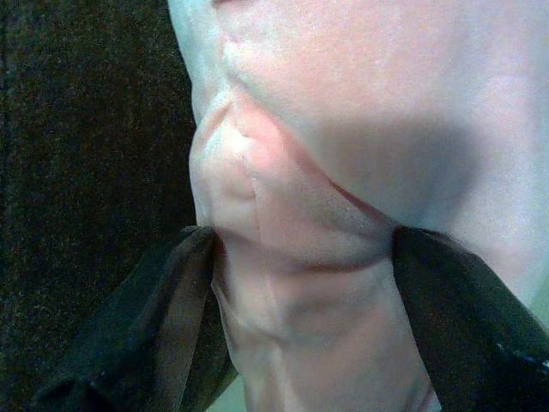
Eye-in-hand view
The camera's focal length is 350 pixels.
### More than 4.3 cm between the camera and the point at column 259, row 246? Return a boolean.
true

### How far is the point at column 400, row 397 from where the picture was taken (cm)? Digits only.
9.7

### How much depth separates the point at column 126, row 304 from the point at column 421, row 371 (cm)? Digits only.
3.1

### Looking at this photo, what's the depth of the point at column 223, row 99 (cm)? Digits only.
9.5

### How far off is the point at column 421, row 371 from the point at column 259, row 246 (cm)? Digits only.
5.7

